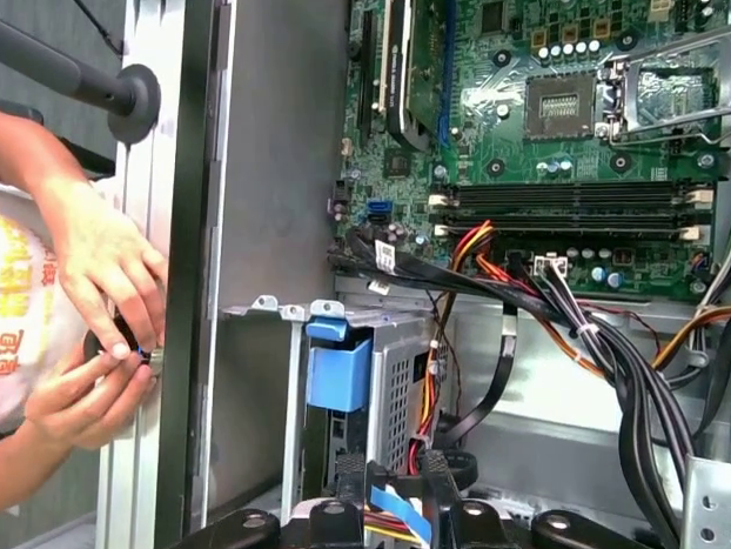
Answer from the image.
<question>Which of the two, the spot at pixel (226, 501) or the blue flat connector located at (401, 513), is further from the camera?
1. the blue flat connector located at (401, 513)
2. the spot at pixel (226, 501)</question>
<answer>2</answer>
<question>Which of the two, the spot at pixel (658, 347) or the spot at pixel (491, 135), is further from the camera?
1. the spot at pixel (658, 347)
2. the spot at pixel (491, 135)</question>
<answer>2</answer>
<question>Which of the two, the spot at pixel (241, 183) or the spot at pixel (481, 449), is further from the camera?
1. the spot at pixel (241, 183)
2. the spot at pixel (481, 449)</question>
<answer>2</answer>
